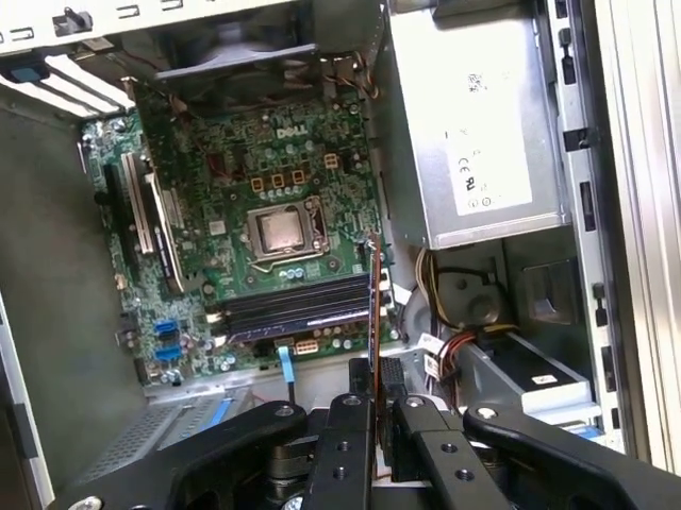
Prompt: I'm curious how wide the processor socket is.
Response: about 4.8 cm

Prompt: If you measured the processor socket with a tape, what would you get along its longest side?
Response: about 6.7 cm

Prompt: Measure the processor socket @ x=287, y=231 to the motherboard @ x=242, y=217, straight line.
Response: about 4.3 cm

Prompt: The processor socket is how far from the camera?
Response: about 37.0 cm

